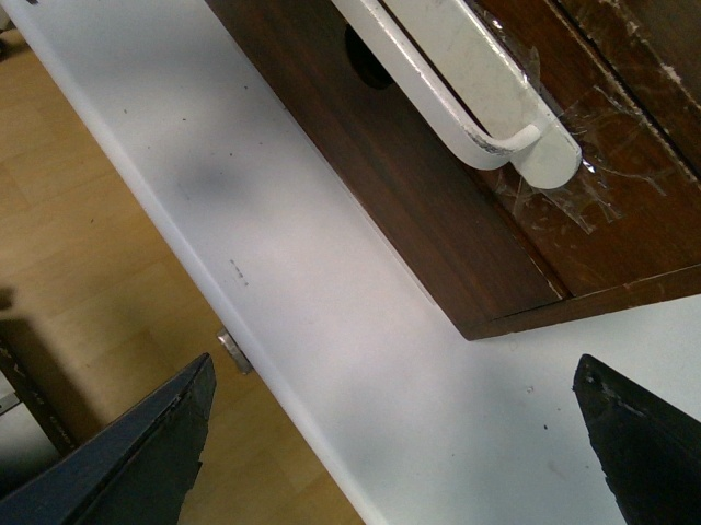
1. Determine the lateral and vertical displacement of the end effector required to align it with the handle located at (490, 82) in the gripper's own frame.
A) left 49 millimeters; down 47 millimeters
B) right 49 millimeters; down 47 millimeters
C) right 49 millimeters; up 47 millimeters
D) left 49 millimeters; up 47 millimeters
C
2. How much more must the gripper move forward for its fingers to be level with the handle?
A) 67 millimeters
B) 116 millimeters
B
